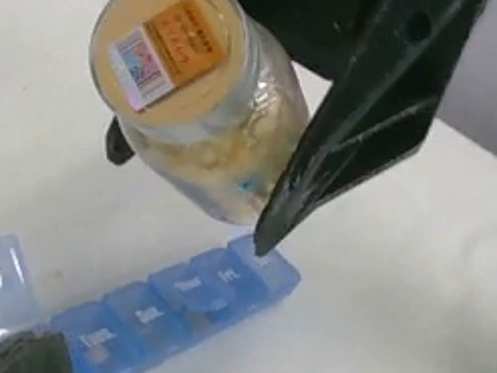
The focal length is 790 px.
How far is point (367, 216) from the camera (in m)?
0.541
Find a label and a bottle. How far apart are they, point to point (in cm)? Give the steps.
Label: at (163, 55), depth ≈ 18.6 cm
Bottle: at (200, 85), depth ≈ 18.4 cm
Gap in the image plane ≈ 1.1 cm
Depth gap = 18.6 - 18.4 = 0.2 cm
Straight-line distance = √(gap in the image plane² + depth gap²) = √(1.1² + 0.2²) = 1.1 cm
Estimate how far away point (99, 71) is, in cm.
19.0
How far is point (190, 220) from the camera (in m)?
0.463
